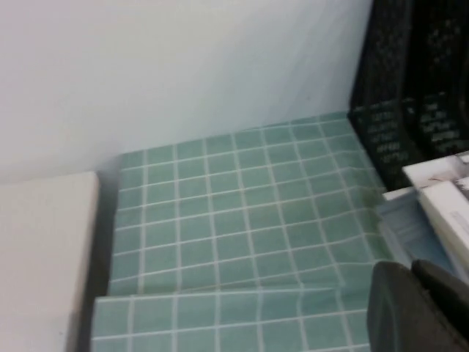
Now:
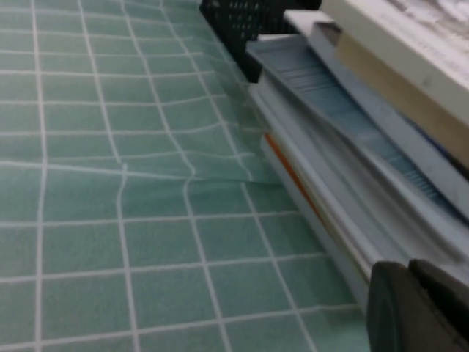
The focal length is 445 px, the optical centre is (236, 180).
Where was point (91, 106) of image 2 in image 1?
[277, 229]
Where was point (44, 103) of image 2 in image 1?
[250, 231]
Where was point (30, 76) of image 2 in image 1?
[240, 209]
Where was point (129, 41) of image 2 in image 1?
[297, 164]
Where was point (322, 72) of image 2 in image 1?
[423, 227]
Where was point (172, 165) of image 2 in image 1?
[329, 279]
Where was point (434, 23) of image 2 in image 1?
out of view
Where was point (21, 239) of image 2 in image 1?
[251, 331]
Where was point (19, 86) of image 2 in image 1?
[235, 219]
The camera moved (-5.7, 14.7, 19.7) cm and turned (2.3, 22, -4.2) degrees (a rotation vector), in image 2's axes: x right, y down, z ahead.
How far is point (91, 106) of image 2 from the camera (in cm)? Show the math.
Same point in image 1: (277, 229)
Lens distortion: small
Without the rotation = (277, 229) rotated by (-2.3, -22, 4.2) degrees = (97, 246)
Parallax in y = 246 - 106 = 140 px
Pixels from centre = 246 - 180 = 66 px
Depth = (focal length * move down - pixels from centre * move ahead) / parallax = (445 * 14.7 - 66 * 19.7) / 140 = (6541.5 - 1300.2) / 140 = 5241.3 / 140 = 37.4 cm
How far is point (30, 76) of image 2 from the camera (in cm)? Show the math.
Same point in image 1: (240, 209)
Lens distortion: small
Without the rotation = (240, 209) rotated by (-2.3, -22, 4.2) degrees = (58, 224)
Parallax in y = 224 - 76 = 148 px
Pixels from centre = 224 - 180 = 44 px
Depth = (focal length * move down - pixels from centre * move ahead) / parallax = (445 * 14.7 - 44 * 19.7) / 148 = (6541.5 - 866.8) / 148 = 5674.7 / 148 = 38.3 cm
